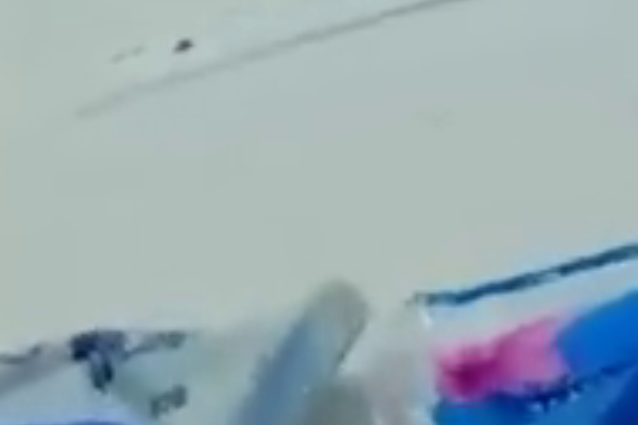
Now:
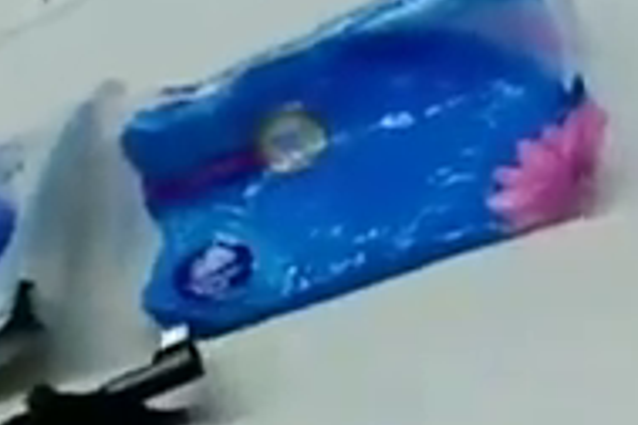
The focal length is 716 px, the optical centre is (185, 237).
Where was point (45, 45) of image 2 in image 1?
[189, 124]
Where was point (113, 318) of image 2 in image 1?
out of view
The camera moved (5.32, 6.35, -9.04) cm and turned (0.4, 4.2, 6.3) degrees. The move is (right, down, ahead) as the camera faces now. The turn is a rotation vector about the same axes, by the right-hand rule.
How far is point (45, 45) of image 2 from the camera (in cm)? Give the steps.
Same point in image 1: (189, 124)
Lens distortion: too large to triangulate
Estimated depth ≈ 38.1 cm
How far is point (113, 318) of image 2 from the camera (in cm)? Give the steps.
Same point in image 1: out of view, so can't triangulate
Estimated depth ≈ 21.2 cm
